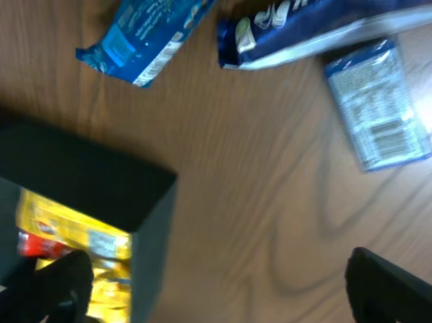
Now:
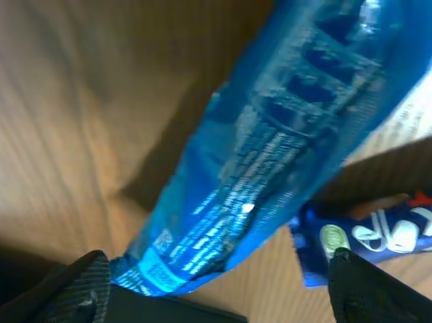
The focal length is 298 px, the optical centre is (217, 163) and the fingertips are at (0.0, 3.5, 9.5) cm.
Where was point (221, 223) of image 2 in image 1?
out of view
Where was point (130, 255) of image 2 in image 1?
[96, 41]
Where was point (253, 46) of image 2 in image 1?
out of view
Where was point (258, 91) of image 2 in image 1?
out of view
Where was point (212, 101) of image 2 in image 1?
out of view
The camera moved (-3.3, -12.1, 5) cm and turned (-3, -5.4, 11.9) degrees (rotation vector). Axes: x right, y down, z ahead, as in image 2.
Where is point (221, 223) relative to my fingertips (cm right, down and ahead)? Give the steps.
Match in image 1: out of view, so can't triangulate
Estimated depth ≈ 10.8 cm
Right of the camera = (x − centre x) × depth ÷ focal length = (221 − 217) × 10.8 ÷ 298 = 0.1 cm
Down from the camera = (y − centre y) × depth ÷ focal length = (223 − 163) × 10.8 ÷ 298 = 2.2 cm
From the fingertips = (right, down, depth) − fingertips = (0.1, 2.2, 10.8) − (0.0, 3.5, 9.5) = (0.1, -1.3, 1.3) cm
Would closing now pinch that exact spot? no
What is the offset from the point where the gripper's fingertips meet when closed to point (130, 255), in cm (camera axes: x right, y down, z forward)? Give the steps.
Match in image 1: (96, 41)
Lens distortion: small
Without the rotation = (96, 41) rotated by (3, 5.4, -11.9) degrees = (102, 52)
Parallax in y = 52 − 255 = -203 px
Pixels from centre = 52 − 163 = -111 px
Depth = (focal length × move down − pixels from centre × move ahead) ÷ parallax = (298 × (-12.1) − (-111) × 5) ÷ (-203) = (-3605.8 − (-555)) ÷ (-203) = -3050.8 ÷ (-203) = 15.0 cm
Right of the camera = (x − centre x) × depth ÷ focal length = (130 − 217) × 15.0 ÷ 298 = -4.4 cm
Down from the camera = (y − centre y) × depth ÷ focal length = (255 − 163) × 15.0 ÷ 298 = 4.6 cm
From the fingertips = (right, down, depth) − fingertips = (-4.4, 4.6, 15.0) − (0.0, 3.5, 9.5) = (-4.4, 1.1, 5.5) cm
Would closing now pinch that exact spot? no
